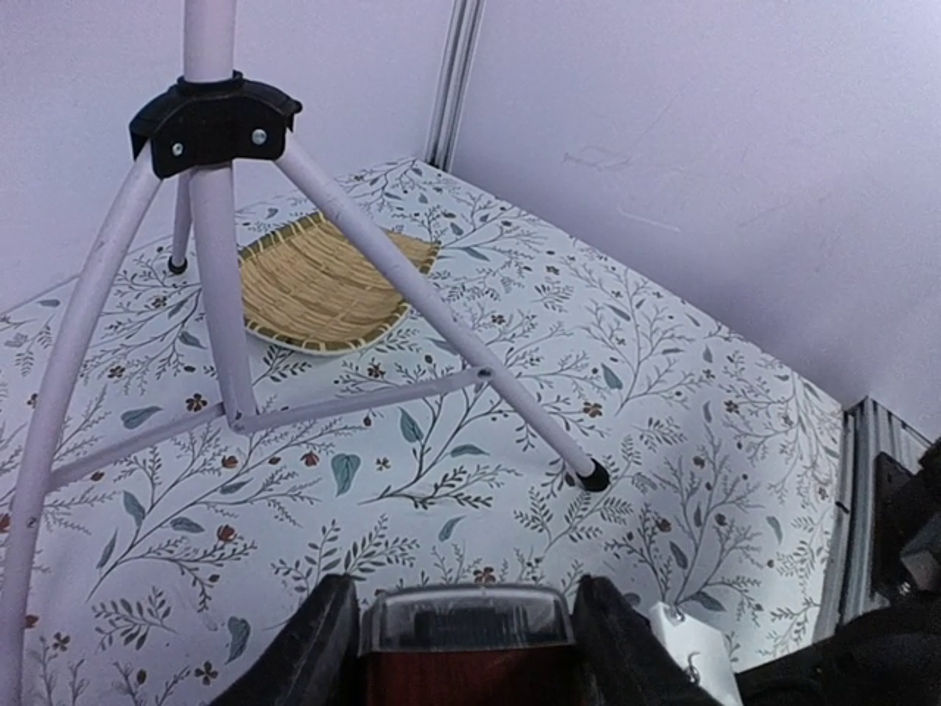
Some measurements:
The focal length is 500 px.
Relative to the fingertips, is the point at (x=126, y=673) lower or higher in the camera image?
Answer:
lower
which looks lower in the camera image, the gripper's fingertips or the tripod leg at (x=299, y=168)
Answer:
the gripper's fingertips
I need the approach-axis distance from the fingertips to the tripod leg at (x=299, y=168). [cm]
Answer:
12.4
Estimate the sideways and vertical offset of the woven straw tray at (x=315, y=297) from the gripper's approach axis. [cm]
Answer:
left: 13.7, down: 5.9
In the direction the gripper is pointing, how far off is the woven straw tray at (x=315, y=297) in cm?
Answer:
34.7
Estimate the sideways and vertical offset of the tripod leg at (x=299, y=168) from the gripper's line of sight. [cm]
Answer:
left: 6.4, up: 7.3
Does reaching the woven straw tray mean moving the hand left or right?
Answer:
left
